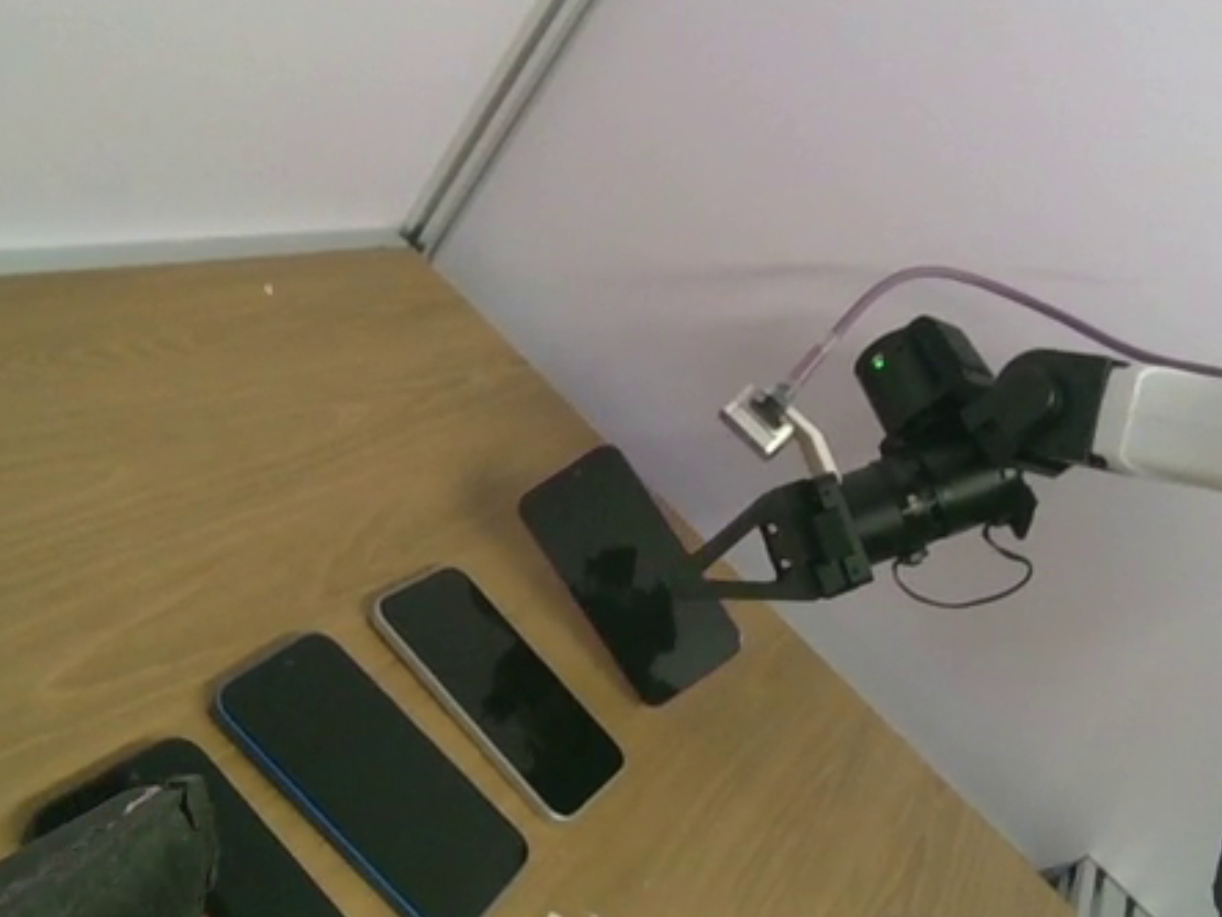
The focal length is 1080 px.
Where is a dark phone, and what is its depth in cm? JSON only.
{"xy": [438, 620], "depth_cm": 56.0}
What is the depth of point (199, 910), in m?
0.10
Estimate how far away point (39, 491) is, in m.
0.48
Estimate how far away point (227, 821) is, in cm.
40.9
